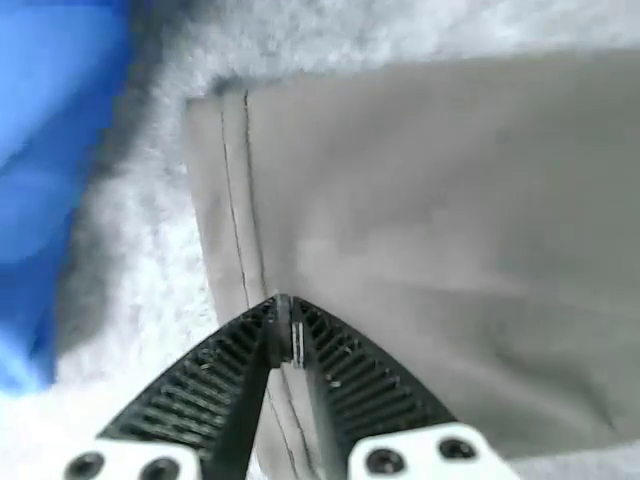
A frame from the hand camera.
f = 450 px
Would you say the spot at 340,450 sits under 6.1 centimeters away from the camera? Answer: No.
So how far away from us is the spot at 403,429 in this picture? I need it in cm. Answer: 8.0 centimeters.
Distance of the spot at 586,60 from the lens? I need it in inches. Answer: 5.3 inches.
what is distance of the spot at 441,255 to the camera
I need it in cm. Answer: 14.6 centimeters.
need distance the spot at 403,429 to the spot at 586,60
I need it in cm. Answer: 12.2 centimeters.
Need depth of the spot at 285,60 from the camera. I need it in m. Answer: 0.137 meters.
